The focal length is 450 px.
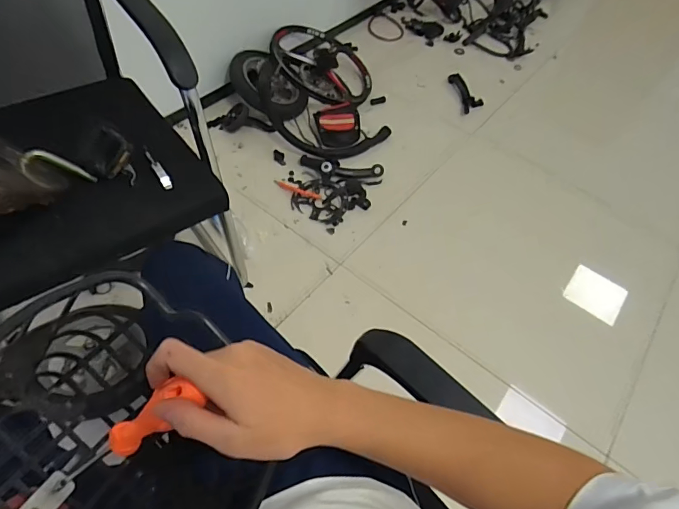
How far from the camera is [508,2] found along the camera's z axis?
6.724 feet

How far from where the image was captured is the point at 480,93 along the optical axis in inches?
69.09

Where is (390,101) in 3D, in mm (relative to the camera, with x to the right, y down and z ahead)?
(192, -580, 1687)

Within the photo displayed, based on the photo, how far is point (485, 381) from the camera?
1.076 metres

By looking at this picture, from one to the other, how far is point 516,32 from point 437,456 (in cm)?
217.7

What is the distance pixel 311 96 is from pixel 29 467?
149.1 cm

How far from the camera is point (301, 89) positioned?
1.619m

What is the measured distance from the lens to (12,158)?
0.696 m

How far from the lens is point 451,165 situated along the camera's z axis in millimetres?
1451

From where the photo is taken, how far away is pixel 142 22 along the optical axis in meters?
0.715

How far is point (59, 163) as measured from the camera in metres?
0.733

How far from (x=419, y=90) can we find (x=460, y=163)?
1.540ft

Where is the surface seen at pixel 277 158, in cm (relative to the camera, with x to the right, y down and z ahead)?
(-20.5, -32.0, 147.8)

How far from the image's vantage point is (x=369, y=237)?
4.331 feet

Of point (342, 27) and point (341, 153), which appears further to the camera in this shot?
point (342, 27)

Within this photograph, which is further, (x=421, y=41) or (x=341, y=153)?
(x=421, y=41)

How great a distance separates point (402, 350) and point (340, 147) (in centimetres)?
114.7

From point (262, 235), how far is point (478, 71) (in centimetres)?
122.2

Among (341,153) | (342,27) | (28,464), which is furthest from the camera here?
(342,27)

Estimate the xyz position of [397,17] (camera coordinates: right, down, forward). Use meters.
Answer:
(0.268, -1.094, 2.053)

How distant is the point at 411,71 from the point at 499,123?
0.455 m

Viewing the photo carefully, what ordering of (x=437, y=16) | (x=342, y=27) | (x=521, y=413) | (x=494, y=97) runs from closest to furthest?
(x=521, y=413), (x=494, y=97), (x=342, y=27), (x=437, y=16)

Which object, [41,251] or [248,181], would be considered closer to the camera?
[41,251]
